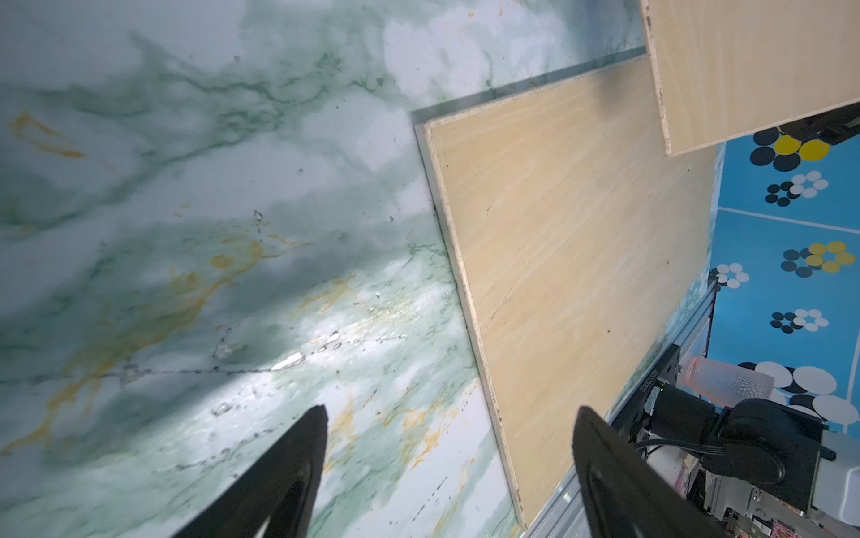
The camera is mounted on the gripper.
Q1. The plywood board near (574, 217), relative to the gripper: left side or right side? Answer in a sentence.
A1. Aligning the TCP with the plywood board near (574, 217) requires a shift to the right.

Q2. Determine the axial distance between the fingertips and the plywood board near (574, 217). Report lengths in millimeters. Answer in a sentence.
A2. The gripper's remaining advance to be level with the plywood board near (574, 217) is 143 mm.

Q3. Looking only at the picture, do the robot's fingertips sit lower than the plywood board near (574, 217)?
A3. Yes.

